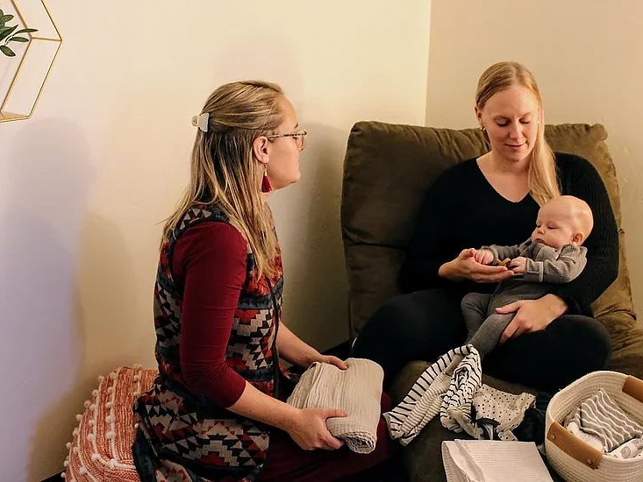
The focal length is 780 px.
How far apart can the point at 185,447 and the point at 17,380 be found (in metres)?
0.48

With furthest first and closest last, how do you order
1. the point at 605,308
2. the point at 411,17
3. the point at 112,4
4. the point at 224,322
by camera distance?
the point at 411,17 > the point at 605,308 > the point at 112,4 > the point at 224,322

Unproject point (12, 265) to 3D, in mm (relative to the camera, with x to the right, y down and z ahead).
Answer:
(-649, 53, 1650)

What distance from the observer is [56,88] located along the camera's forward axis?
1631 mm

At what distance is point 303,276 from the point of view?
245cm

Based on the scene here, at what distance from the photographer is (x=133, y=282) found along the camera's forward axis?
192cm

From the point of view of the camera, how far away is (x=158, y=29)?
5.89 ft

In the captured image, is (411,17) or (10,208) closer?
(10,208)

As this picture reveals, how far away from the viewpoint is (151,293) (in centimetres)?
197

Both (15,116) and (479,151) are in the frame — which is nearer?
(15,116)

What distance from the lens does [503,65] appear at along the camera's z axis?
1940 millimetres

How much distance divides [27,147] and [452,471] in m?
1.06

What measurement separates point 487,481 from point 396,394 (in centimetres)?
40

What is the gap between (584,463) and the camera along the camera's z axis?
1.35m

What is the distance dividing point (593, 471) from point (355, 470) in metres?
0.45

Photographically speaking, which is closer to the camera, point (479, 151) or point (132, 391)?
point (132, 391)

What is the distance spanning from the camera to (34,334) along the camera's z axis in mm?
1728

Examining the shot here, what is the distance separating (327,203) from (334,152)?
166 mm

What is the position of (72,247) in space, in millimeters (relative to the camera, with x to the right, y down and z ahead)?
(-557, 15, 1752)

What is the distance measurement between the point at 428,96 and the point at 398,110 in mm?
176

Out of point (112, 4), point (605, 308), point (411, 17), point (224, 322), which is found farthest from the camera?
point (411, 17)

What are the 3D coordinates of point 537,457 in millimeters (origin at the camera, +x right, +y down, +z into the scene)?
(402, 405, 1442)

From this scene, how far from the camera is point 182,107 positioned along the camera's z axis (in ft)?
6.24
